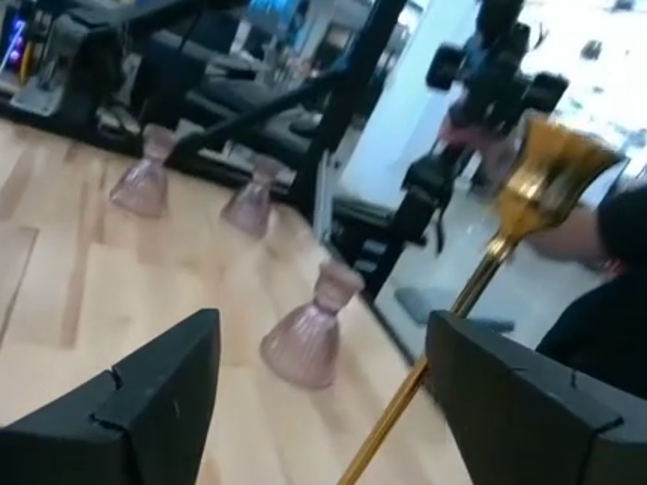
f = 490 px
Q1. How far into the scene is the spot at 8,224, counting from the camera?
A1. 339mm

Q2. distance camera the spot at 9,299
A2. 283mm

Q3. Camera-to-spot at 186,466 range?
A3. 81mm

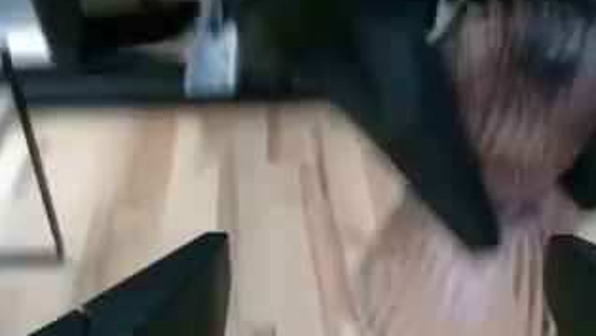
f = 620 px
Q4. How far into the scene is the spot at 372,44, counting from the camera?
A4. 125mm

Q5. distance camera the spot at 386,78
A5. 126mm

Q6. Camera-to-spot at 422,124 range?
A6. 124mm

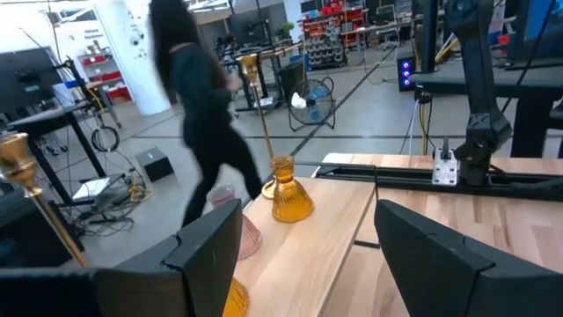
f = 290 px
Q7. How far into the scene is the spot at 20,26, counting from the camera?
A7. 3686mm

Q8. distance camera the spot at 169,211
A8. 2478mm

Q9. Camera-to-spot at 445,104 range?
A9. 3332mm

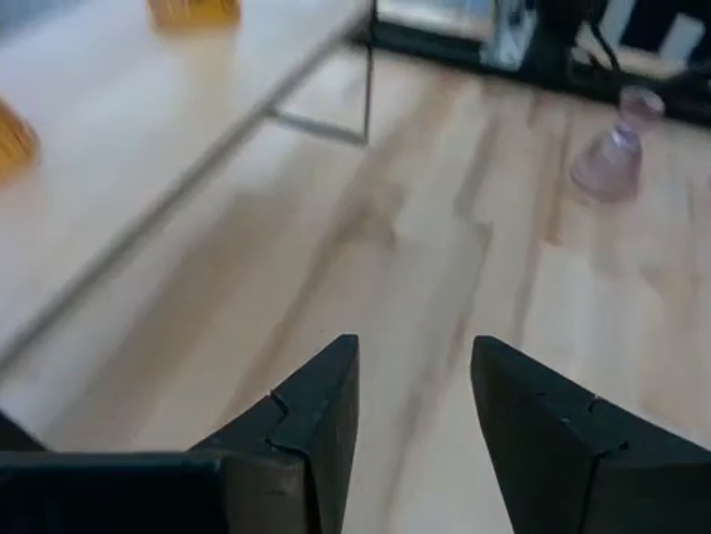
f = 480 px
Q10. How far into the scene is the spot at 336,242, counting from the camera?
A10. 427mm

Q11. distance camera the spot at 182,263
A11. 406mm

Q12. Camera-to-spot at 82,424 range?
A12. 314mm

